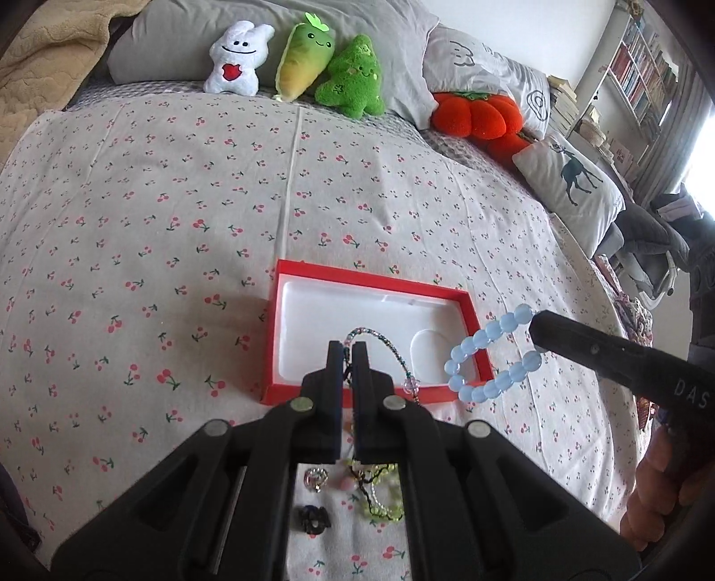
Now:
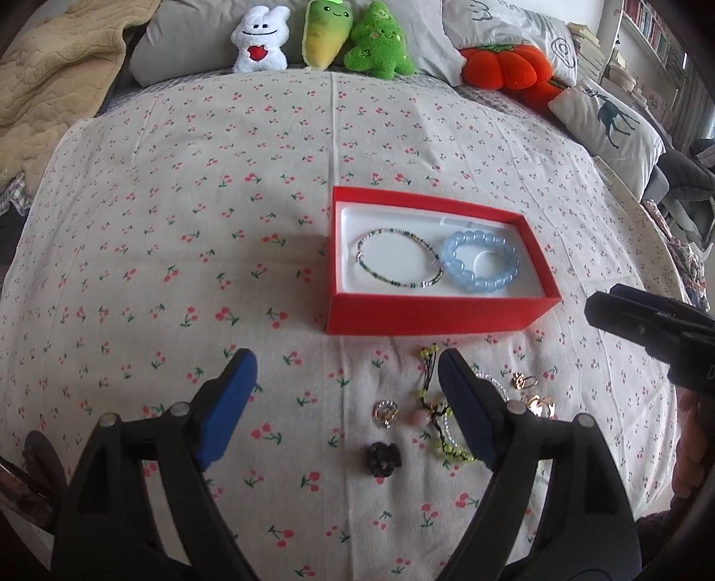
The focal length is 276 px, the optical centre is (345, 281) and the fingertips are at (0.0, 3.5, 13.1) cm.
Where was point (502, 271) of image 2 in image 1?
[438, 349]
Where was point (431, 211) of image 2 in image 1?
[374, 288]
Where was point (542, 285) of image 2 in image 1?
[477, 361]
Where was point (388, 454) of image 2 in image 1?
[319, 516]
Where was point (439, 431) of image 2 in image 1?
[367, 495]
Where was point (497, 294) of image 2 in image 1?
[429, 375]
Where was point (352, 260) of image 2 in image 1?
[289, 341]
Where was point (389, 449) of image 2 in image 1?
[320, 511]
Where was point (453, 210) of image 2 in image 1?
[397, 287]
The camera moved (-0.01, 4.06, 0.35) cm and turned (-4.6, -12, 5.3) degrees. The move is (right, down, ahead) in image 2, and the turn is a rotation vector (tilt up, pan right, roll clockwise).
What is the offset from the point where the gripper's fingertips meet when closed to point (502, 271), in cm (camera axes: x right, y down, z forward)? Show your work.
Same point in image 1: (438, 349)
Lens distortion: too large to triangulate
Depth by eye ≈ 20.1 cm
Right of the camera ≈ 12.9 cm
Down from the camera ≈ -0.9 cm
From the fingertips = (right, down, depth) - fingertips = (12.9, -0.9, 20.1) - (0.0, 3.5, 13.1) = (12.9, -4.4, 7.0) cm
If I closed now, would that point be between the fingertips? no
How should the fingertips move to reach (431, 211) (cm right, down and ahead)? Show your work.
Same point in image 1: (374, 288)
Lens distortion: too large to triangulate
Depth by eye ≈ 21.2 cm
Right of the camera ≈ 7.0 cm
Down from the camera ≈ -5.7 cm
From the fingertips = (right, down, depth) - fingertips = (7.0, -5.7, 21.2) - (0.0, 3.5, 13.1) = (7.0, -9.2, 8.1) cm
If I closed now, would that point be between the fingertips? no
